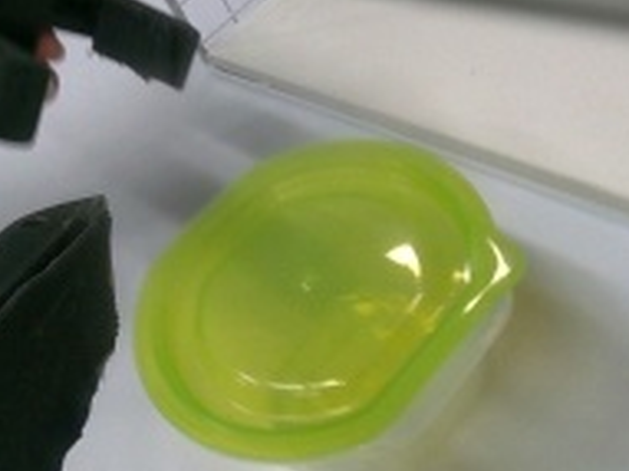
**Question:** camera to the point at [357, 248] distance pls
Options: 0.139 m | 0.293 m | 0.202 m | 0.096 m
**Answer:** 0.202 m

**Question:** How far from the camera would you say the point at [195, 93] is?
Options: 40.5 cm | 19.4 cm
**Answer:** 40.5 cm

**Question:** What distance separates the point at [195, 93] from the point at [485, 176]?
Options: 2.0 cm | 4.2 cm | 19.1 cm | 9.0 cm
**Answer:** 19.1 cm

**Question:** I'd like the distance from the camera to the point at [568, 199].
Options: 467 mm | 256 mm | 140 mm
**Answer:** 256 mm

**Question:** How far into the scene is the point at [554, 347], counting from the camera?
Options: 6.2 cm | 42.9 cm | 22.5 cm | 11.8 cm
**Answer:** 22.5 cm

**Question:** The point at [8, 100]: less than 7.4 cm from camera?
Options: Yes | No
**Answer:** No

